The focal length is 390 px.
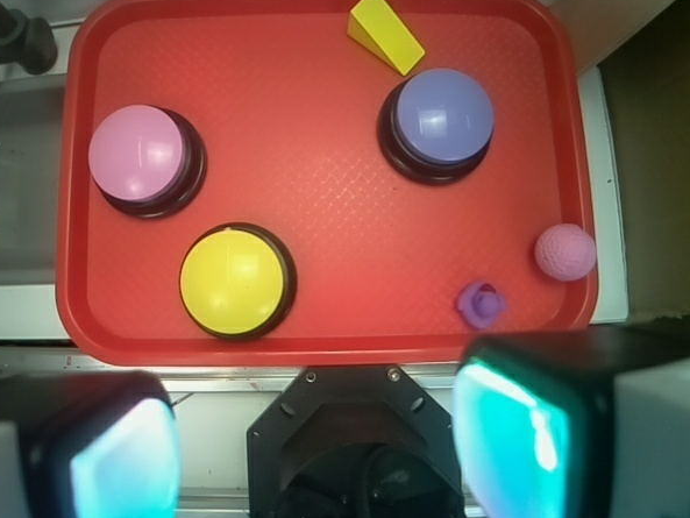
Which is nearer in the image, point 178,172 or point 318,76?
point 178,172

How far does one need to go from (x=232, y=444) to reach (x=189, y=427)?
35 millimetres

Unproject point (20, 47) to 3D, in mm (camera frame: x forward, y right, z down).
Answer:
(264, -258, -170)

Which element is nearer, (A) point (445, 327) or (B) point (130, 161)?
(B) point (130, 161)

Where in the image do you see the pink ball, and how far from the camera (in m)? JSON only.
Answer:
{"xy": [566, 253], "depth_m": 0.272}

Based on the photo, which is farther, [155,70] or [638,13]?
[155,70]

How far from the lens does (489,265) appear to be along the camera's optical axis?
304 millimetres

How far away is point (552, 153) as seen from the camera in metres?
0.32

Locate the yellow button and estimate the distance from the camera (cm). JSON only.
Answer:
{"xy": [234, 279], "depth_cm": 25.1}

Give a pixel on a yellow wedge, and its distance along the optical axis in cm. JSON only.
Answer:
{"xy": [385, 29], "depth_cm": 30.0}

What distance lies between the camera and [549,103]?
0.32 metres

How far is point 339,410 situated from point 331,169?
177 millimetres

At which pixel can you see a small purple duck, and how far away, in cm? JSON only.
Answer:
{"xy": [481, 303], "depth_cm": 28.5}

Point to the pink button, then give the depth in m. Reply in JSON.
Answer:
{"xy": [140, 154], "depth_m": 0.259}

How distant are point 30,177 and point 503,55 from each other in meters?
0.41

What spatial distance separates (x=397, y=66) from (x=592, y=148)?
18.0cm

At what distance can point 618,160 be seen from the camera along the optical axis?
1.056 feet

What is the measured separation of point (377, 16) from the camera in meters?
0.30

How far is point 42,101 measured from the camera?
29.1 centimetres

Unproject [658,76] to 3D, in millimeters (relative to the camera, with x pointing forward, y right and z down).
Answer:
(275, 238, -138)

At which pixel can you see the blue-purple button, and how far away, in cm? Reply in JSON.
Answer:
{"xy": [436, 119], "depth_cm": 27.2}

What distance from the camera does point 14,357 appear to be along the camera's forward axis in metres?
0.27

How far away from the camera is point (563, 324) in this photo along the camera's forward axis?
0.30 m
